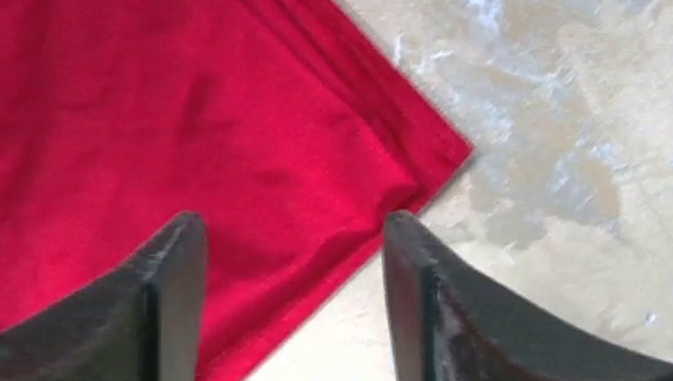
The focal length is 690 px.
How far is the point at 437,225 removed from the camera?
24.8 centimetres

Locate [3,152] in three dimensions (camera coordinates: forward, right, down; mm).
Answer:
(275, -137, -16)

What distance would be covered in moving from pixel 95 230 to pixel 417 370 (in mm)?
190

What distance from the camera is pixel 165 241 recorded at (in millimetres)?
121

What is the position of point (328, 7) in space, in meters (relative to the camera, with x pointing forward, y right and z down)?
(0.256, -0.003, -0.069)

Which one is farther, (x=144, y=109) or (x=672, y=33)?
(x=144, y=109)

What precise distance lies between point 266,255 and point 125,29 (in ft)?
0.350

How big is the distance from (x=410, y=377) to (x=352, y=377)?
0.136m

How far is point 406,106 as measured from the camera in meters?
0.249

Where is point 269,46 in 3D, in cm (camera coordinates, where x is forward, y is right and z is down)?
(25.8, -2.6, -5.5)

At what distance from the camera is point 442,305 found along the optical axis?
94mm

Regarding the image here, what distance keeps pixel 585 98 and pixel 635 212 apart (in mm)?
42

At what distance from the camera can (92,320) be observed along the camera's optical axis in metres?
0.086

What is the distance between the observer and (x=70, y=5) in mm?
273

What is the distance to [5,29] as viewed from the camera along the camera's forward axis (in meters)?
0.277

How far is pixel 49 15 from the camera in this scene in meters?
0.274

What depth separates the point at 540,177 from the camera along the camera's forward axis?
0.243 meters

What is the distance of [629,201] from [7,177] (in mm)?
237

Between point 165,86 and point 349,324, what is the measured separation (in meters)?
0.115

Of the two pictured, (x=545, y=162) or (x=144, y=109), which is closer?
(x=545, y=162)
